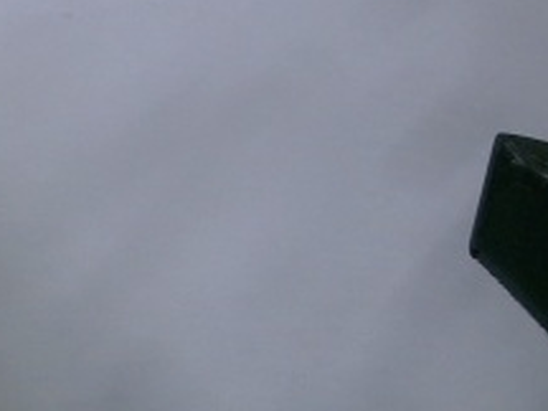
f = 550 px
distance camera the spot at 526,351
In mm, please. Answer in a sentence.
The spot at 526,351 has a depth from the camera of 257 mm.
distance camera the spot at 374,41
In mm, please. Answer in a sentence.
The spot at 374,41 has a depth from the camera of 303 mm.
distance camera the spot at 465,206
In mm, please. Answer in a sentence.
The spot at 465,206 has a depth from the camera of 277 mm.
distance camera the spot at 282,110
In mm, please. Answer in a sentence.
The spot at 282,110 has a depth from the camera of 273 mm.
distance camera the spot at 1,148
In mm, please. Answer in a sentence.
The spot at 1,148 has a depth from the camera of 232 mm.
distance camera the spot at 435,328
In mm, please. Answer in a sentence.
The spot at 435,328 has a depth from the camera of 251 mm.
